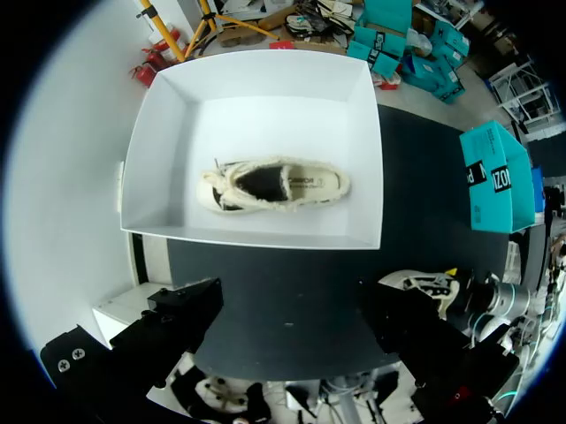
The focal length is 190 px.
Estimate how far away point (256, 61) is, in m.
0.230
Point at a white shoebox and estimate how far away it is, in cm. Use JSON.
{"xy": [256, 103], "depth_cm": 33.8}
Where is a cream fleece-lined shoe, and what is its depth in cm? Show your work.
Pixel: (276, 183)
Endpoints: (271, 156), (274, 209)
Size in the image = √((274 - 271)² + (209 - 156)²) = 53 px
Physical size ≈ 7.5 cm
Depth = focal length × physical size / size in the image = 190 × 7.5 / 53 = 26.9 cm
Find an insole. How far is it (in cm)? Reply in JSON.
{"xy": [311, 183], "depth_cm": 32.0}
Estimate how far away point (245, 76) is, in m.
0.271
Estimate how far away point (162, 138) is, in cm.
28.5
